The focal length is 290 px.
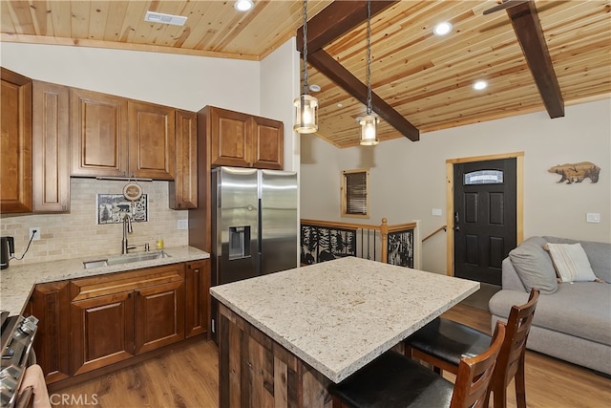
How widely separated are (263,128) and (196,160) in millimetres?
812

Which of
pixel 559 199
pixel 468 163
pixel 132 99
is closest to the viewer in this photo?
pixel 132 99

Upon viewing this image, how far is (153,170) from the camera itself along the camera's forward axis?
9.01 feet

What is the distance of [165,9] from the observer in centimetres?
239

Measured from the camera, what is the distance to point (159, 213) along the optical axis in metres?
3.12

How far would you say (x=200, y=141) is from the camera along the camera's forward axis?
3.00m

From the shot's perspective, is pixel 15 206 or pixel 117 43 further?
pixel 117 43

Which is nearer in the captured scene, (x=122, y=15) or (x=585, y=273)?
(x=122, y=15)

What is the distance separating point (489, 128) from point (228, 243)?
14.6ft

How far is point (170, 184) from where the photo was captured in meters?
3.08

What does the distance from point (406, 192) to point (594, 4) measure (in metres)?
3.57

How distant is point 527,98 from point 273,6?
369 centimetres

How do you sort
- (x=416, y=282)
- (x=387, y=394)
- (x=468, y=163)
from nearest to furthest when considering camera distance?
1. (x=387, y=394)
2. (x=416, y=282)
3. (x=468, y=163)

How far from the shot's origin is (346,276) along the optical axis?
1.84 m

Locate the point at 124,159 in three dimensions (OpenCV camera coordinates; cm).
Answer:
(-161, -40, 259)

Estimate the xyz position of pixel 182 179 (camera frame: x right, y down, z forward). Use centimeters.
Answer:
(-123, -25, 293)

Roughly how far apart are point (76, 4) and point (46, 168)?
1272mm

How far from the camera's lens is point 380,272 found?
194cm

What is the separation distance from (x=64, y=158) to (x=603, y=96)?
6012 mm

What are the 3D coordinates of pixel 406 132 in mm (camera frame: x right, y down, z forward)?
(1834, -1304, 5305)

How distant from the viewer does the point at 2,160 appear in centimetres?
200

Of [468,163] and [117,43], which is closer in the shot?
[117,43]

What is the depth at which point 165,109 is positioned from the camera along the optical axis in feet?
9.23
